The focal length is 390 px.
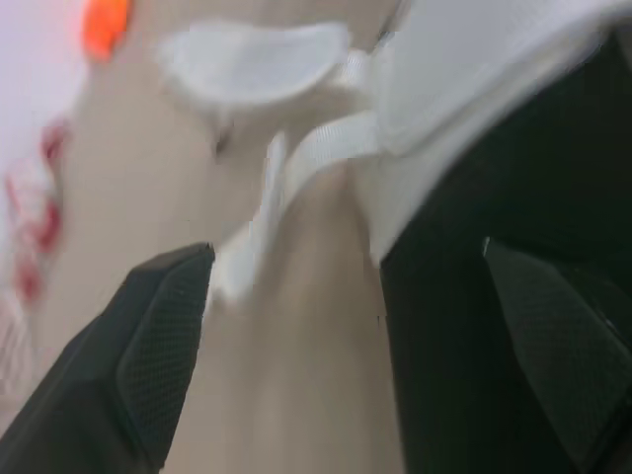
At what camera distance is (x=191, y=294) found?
3.33 inches

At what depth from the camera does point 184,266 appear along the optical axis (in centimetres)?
8.2

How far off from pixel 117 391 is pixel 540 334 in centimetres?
7.6

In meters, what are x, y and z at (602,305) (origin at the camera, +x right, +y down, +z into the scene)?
(0.047, 0.011, 0.064)

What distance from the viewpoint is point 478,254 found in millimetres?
98

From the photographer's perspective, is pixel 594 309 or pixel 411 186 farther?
pixel 411 186

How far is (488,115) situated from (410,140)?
0.073 feet

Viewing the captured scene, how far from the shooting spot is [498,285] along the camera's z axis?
0.303ft

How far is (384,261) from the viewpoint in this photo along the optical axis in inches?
4.87

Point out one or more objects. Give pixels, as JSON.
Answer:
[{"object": "footbed", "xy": [464, 296]}]

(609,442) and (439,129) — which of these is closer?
(609,442)

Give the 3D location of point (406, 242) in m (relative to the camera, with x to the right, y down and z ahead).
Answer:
(0.026, 0.001, 0.114)

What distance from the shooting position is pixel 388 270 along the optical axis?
0.405 ft

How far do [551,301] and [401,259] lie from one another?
4.9 centimetres

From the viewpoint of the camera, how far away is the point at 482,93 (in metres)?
0.09

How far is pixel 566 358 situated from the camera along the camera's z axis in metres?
0.07

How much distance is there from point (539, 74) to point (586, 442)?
0.227ft
